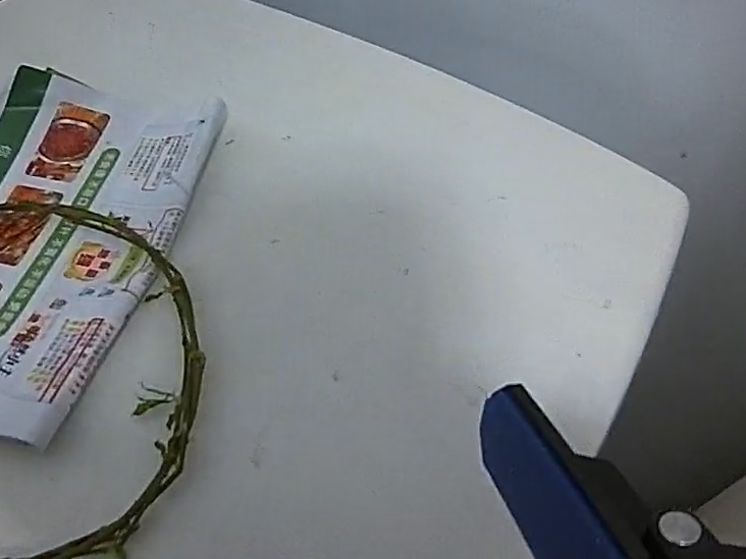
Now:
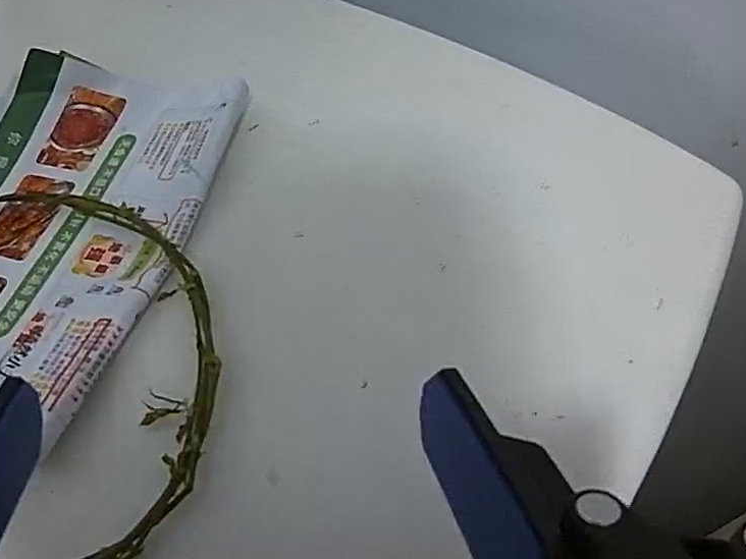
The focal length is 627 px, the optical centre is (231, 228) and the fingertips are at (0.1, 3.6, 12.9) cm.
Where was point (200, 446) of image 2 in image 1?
[188, 433]
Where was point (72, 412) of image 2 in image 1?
[71, 404]
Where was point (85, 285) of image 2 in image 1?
[76, 288]
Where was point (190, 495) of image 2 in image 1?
[180, 477]
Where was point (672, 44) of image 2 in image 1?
[623, 65]
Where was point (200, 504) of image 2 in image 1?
[189, 485]
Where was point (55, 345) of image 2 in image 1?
[52, 343]
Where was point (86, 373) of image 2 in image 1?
[82, 368]
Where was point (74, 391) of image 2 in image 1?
[72, 384]
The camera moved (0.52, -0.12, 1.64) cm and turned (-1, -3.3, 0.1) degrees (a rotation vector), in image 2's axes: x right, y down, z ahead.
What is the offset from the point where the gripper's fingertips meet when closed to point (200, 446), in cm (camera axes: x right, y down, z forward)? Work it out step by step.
Match in image 1: (188, 433)
Lens distortion: small
Without the rotation = (188, 433) rotated by (1, 3.3, -0.1) degrees = (225, 421)
Disparity in x = 225 - 200 = 25 px
Pixels from centre = 225 - 231 = -6 px
Depth = (focal length * move right - pixels from centre * move ahead) / disparity = (627 * 0.52 - (-6) * 1.64) / 25 = (326.04 - (-9.84)) / 25 = 335.88 / 25 = 13.4 cm
Right of the camera: about -0.7 cm
Down from the camera: about 4.9 cm
Offset = (right, down, depth) - fingertips = (-0.7, 4.9, 13.4) - (0.1, 3.6, 12.9) = (-0.8, 1.3, 0.5) cm
Would closing now pinch that exact spot? maybe
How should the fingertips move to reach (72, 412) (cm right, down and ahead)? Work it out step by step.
Match in image 1: (71, 404)
Lens distortion: small
Without the rotation = (71, 404) rotated by (1, 3.3, -0.1) degrees = (110, 390)
Disparity in x = 110 - 72 = 38 px
Pixels from centre = 110 - 231 = -121 px
Depth = (focal length * move right - pixels from centre * move ahead) / disparity = (627 * 0.52 - (-121) * 1.64) / 38 = (326.04 - (-198.44)) / 38 = 524.48 / 38 = 13.8 cm
Right of the camera: about -3.7 cm
Down from the camera: about 4.3 cm
Offset = (right, down, depth) - fingertips = (-3.7, 4.3, 13.8) - (0.1, 3.6, 12.9) = (-3.8, 0.7, 0.9) cm
Would closing now pinch that exact spot? maybe
